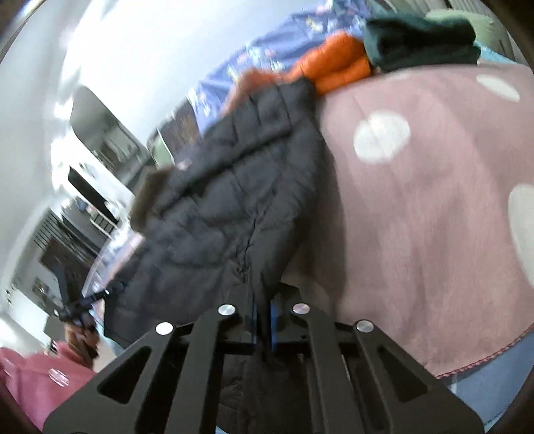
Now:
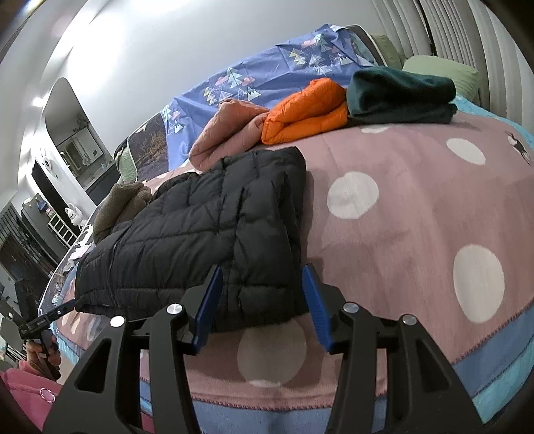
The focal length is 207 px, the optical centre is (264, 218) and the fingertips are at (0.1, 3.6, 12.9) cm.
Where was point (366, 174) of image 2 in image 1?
[393, 112]
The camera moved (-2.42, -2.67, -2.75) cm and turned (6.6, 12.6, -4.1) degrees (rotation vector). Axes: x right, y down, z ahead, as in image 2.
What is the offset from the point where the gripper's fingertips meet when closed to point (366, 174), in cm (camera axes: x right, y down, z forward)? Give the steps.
Same point in image 1: (393, 112)
Lens distortion: too large to triangulate
Estimated depth: about 23.4 cm
Right of the camera: about 12.9 cm
Down from the camera: about -5.5 cm
Offset = (right, down, depth) - fingertips = (12.9, -5.5, 23.4) - (0.1, 3.6, 12.9) = (12.8, -9.1, 10.5) cm
Between the fingers? no
